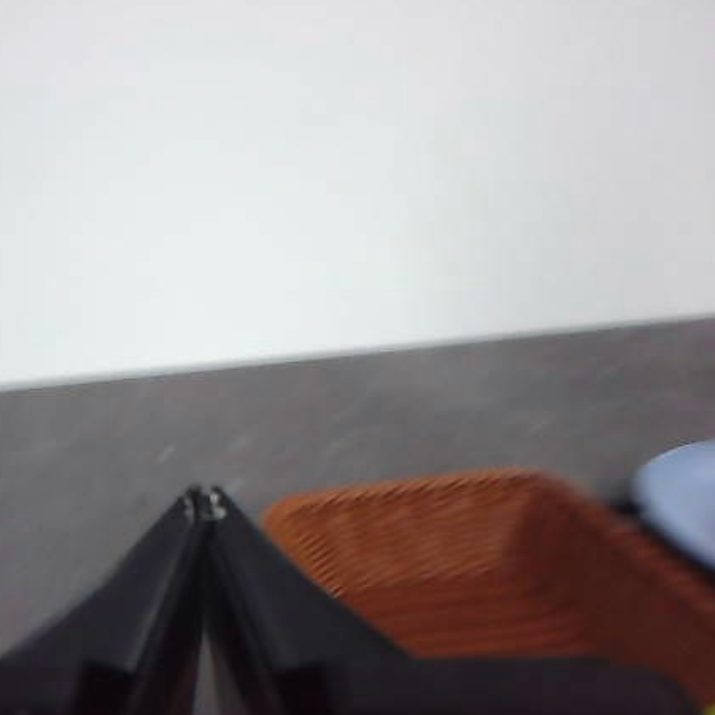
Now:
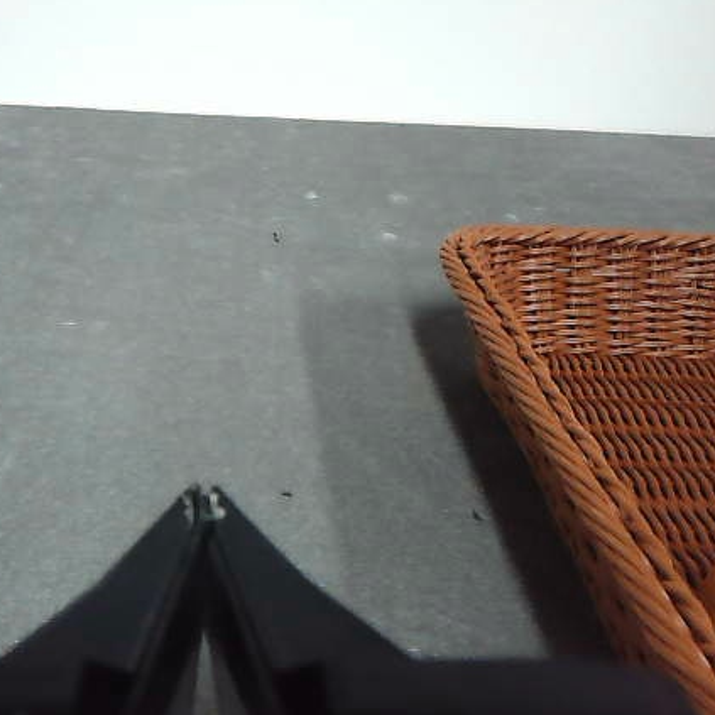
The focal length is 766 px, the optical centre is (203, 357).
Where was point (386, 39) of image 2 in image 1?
[210, 304]
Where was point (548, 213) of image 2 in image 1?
[360, 441]
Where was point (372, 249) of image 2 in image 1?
hidden
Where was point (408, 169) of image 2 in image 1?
[245, 413]
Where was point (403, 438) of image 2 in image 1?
hidden
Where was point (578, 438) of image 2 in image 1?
hidden
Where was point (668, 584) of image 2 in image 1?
out of view
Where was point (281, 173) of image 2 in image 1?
[139, 434]
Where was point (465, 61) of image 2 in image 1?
[277, 311]
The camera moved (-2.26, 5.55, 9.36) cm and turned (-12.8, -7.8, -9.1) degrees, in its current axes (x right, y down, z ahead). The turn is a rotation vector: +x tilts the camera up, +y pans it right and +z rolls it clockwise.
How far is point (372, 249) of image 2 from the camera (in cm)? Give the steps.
Match in image 1: hidden, so can't triangulate
Depth by eye ~ 49.0 cm
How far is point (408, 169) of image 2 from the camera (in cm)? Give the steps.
Match in image 1: (245, 413)
Lens distortion: small
Corrected for the turn = (245, 413) rotated by (12.8, 7.8, 9.1) degrees = (356, 255)
Shift in y = 255 - 169 = 86 px
Pixels from centre = 255 - 357 = -102 px
Depth = (focal length * move down - pixels from centre * move ahead) / shift = (766 * 5.55 - (-102) * 9.36) / 86 = (4251.3 - (-954.72)) / 86 = 5206.02 / 86 = 60.5 cm
